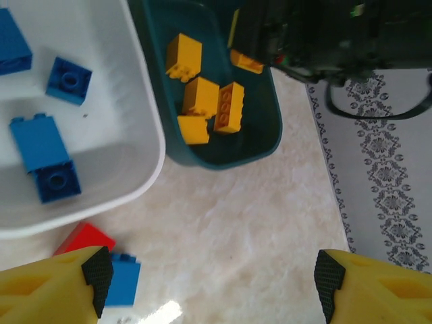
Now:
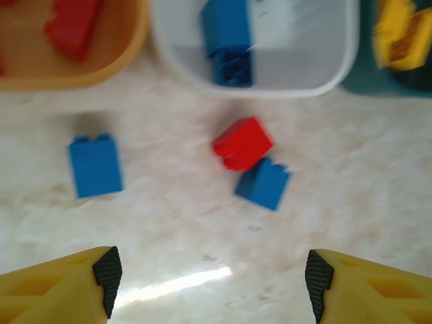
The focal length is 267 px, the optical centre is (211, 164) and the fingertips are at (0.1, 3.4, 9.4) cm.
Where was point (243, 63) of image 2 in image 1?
[64, 174]
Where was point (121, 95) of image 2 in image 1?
out of view
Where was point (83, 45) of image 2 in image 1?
out of view
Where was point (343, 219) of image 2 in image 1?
[214, 274]
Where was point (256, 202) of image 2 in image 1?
[112, 304]
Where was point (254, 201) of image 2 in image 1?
[109, 304]
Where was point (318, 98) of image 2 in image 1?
[162, 175]
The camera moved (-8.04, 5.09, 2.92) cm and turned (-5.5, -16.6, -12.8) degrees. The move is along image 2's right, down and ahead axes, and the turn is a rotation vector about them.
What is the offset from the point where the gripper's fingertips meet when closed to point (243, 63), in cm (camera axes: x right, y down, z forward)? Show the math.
Same point in image 1: (64, 174)
Lens distortion: small
Without the rotation = (64, 174) rotated by (5.5, 16.6, 12.8) degrees = (156, 127)
Disparity in x = 156 - 243 = -87 px
Pixels from centre = 156 - 211 = -55 px
Depth = (focal length × move right - pixels from centre × move ahead) / disparity = (267 × (-8.04) - (-55) × 2.92) / (-87) = (-2146.68 - (-160.6)) / (-87) = -1986.08 / (-87) = 22.8 cm
Right of the camera = (x - centre x) × depth / focal length = (243 - 211) × 22.8 / 267 = 2.7 cm
Down from the camera = (y - centre y) × depth / focal length = (63 - 164) × 22.8 / 267 = -8.6 cm
Offset = (right, down, depth) - fingertips = (2.7, -8.6, 22.8) - (0.1, 3.4, 9.4) = (2.6, -12.0, 13.4) cm
Between the fingers? no
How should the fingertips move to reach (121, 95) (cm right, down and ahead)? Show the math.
Same point in image 1: out of view, so can't triangulate
Depth by eye ≈ 21.7 cm
Right of the camera = (x - centre x) × depth / focal length = (121 - 211) × 21.7 / 267 = -7.3 cm
Down from the camera = (y - centre y) × depth / focal length = (95 - 164) × 21.7 / 267 = -5.6 cm
Offset = (right, down, depth) - fingertips = (-7.3, -5.6, 21.7) - (0.1, 3.4, 9.4) = (-7.4, -9.0, 12.3) cm
Between the fingers? no
